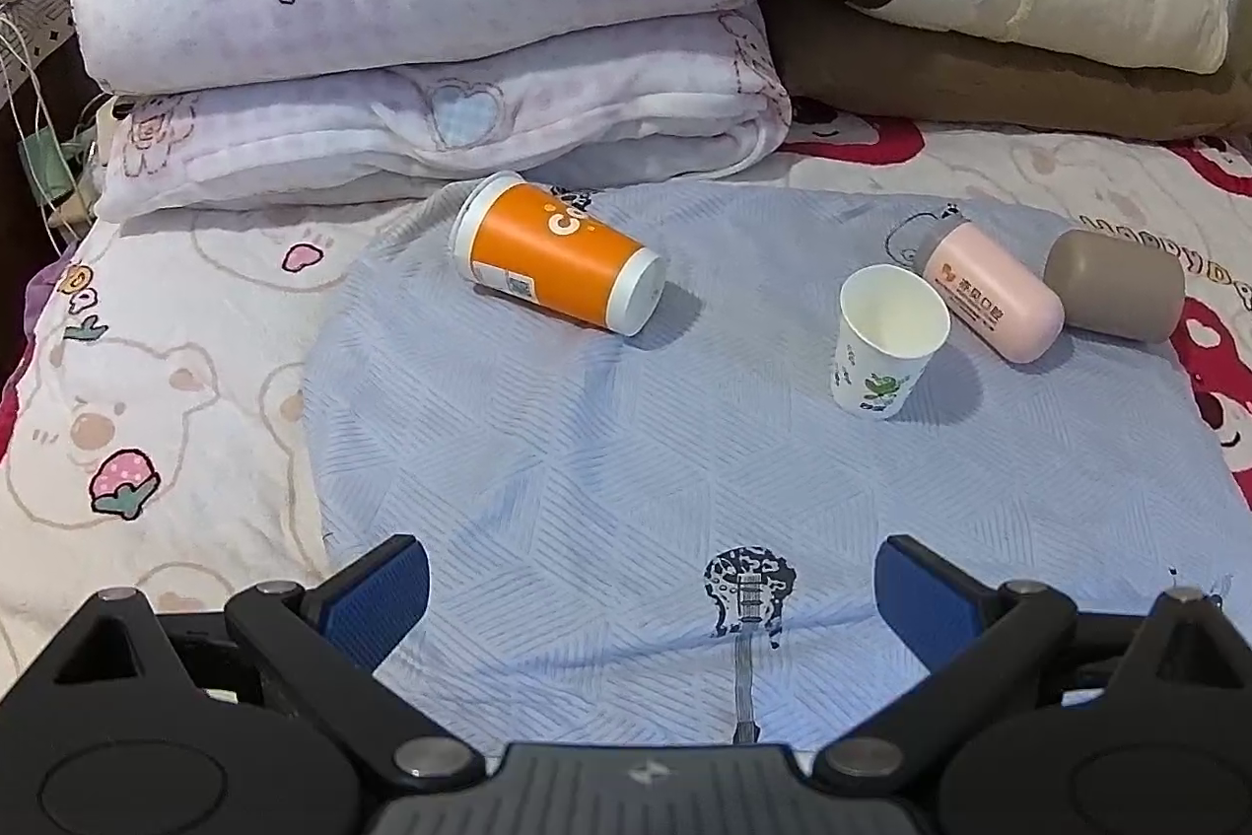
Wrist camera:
After trading the spots of the pink cup at pixel (996, 290) and the orange cup at pixel (557, 250), which way would the orange cup at pixel (557, 250) have moved in the picture, left or right? right
To push the orange cup at pixel (557, 250) closer to the pink cup at pixel (996, 290), which way in the camera image should the gripper shove it, left or right? right
